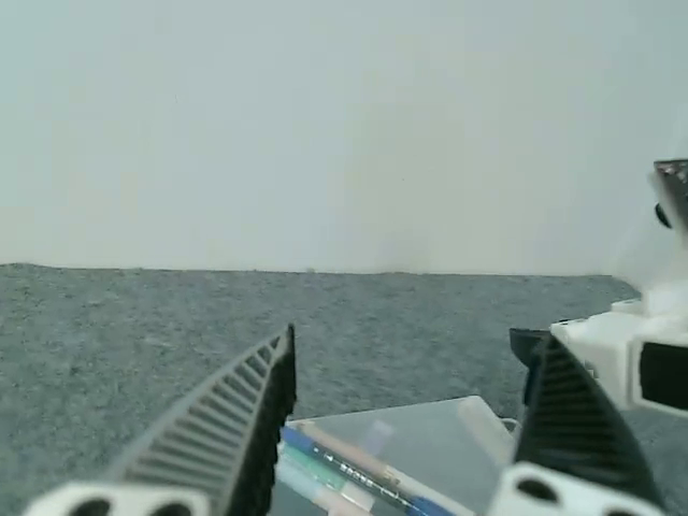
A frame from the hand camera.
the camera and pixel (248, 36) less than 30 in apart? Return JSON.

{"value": true}

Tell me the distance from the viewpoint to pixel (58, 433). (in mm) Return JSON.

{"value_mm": 344}

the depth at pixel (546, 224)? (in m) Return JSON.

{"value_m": 0.699}

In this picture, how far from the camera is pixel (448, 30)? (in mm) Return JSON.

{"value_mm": 509}

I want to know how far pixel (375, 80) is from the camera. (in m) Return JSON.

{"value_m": 0.510}

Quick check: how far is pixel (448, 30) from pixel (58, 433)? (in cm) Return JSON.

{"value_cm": 50.6}

